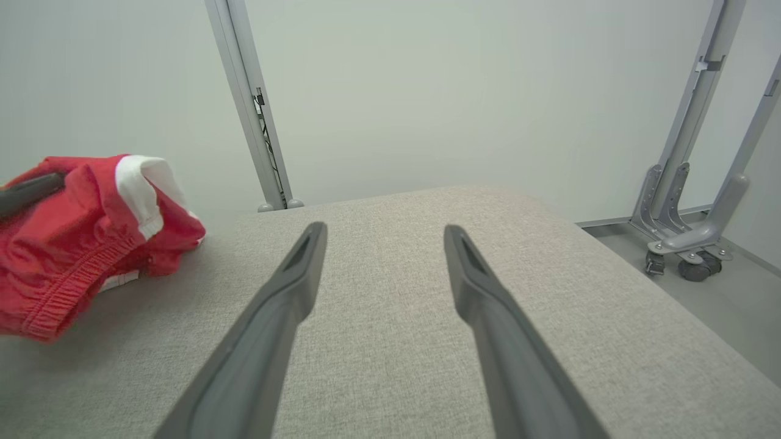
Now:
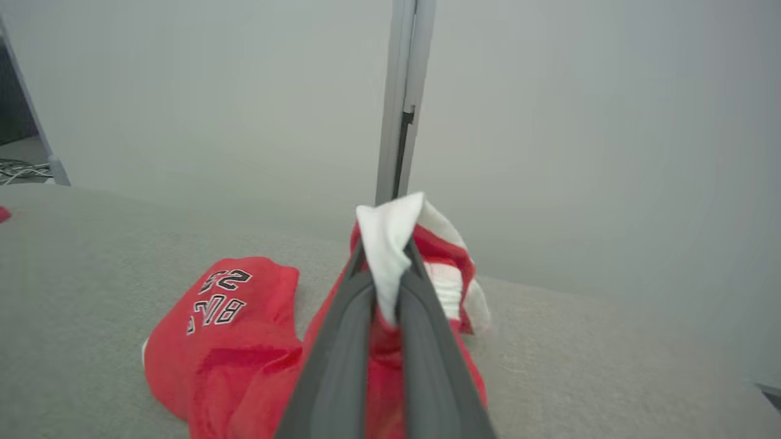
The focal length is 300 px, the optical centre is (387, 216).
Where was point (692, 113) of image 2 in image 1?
[479, 27]
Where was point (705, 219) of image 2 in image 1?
[522, 106]
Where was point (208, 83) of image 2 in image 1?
[61, 119]
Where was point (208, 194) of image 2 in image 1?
hidden
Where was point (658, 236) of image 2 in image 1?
[496, 131]
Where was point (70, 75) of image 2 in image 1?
out of view
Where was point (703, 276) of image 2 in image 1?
[540, 151]
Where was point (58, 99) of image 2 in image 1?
out of view
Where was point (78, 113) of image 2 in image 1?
out of view
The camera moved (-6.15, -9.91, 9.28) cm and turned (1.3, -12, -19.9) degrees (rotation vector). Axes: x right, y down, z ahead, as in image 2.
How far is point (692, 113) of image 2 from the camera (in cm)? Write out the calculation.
In image 1: (479, 27)
Lens distortion: too large to triangulate
Estimated depth ≈ 44.2 cm
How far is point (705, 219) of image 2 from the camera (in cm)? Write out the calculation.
In image 1: (522, 106)
Lens distortion: too large to triangulate
Estimated depth ≈ 50.1 cm
